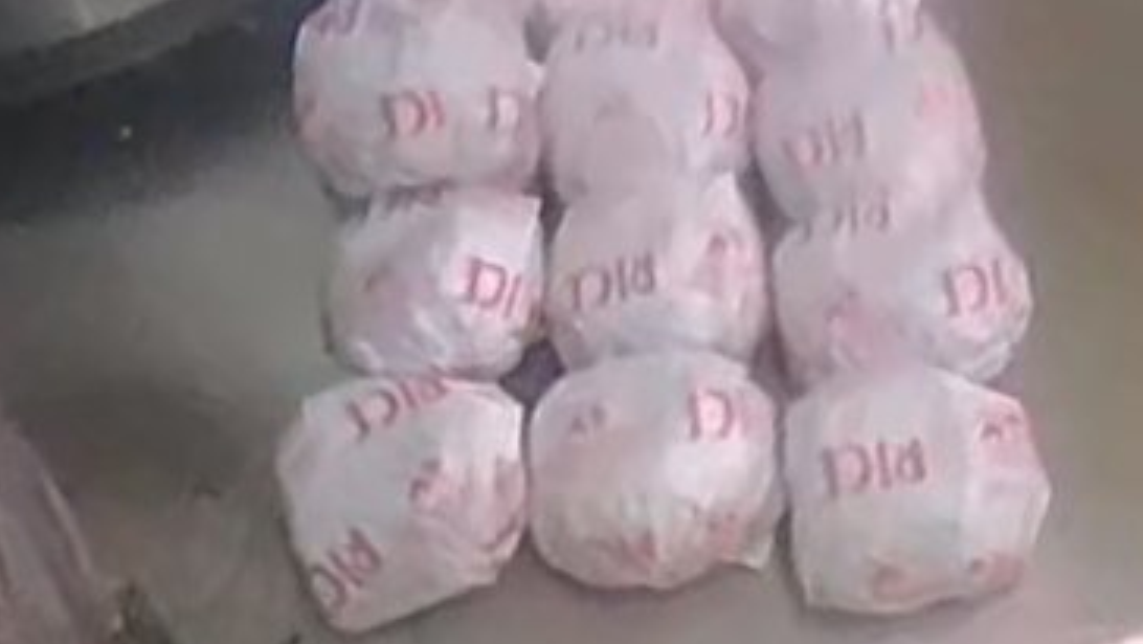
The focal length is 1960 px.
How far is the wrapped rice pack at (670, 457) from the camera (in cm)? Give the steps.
Endpoints: (527, 470), (779, 470)
Physical size ~ 8.2 cm
Apparent size = 779 - 527 = 252 px
Depth = focal length * physical size / apparent size = 1960 * 8.2 / 252 = 63.8 cm
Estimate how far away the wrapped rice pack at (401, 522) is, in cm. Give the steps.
Endpoints: (387, 376), (387, 627)
Physical size ~ 8.2 cm
Apparent size = 627 - 376 = 251 px
Depth = focal length * physical size / apparent size = 1960 * 8.2 / 251 = 64.0 cm
